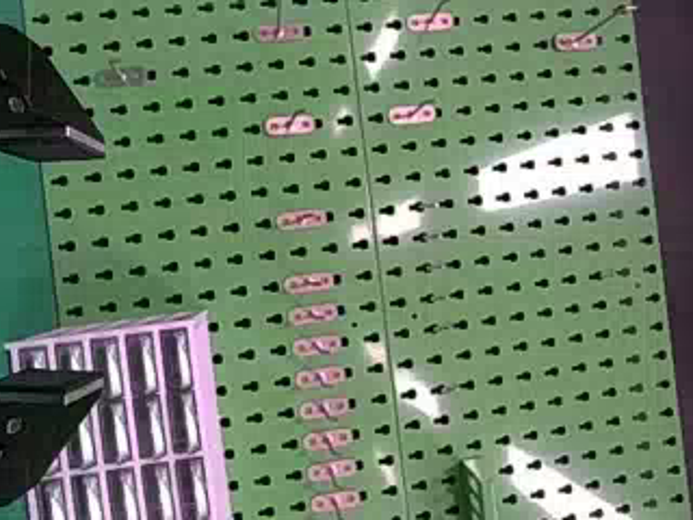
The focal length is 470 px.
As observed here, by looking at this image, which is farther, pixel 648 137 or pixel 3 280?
pixel 648 137

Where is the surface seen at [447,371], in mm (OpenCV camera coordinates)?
(162, 182, 777)

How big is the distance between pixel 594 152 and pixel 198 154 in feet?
2.166

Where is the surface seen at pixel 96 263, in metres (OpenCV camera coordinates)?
(-0.379, 0.005, 0.673)

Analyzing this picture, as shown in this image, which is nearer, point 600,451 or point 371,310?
point 371,310

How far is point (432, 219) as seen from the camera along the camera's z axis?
775 mm

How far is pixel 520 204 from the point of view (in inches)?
31.71

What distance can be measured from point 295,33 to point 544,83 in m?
0.424

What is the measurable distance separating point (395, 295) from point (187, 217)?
0.350 m

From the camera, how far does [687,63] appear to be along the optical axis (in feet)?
3.055

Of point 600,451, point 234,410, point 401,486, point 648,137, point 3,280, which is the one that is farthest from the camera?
point 648,137

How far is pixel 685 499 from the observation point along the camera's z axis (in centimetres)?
85.3

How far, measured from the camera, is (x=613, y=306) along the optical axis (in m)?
0.835

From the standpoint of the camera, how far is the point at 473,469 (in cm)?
74.6

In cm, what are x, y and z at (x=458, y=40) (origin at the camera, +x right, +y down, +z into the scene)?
(18.2, -36.2, 78.9)

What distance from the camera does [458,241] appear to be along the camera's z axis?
0.782m

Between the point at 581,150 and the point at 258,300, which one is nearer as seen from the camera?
the point at 258,300

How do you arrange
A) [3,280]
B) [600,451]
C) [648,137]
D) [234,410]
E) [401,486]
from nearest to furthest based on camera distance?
[3,280] < [234,410] < [401,486] < [600,451] < [648,137]

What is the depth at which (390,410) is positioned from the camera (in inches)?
29.78

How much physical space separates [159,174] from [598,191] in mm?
730

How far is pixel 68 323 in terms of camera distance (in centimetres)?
66.2

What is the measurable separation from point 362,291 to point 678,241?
0.628m

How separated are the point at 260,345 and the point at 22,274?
0.348 metres
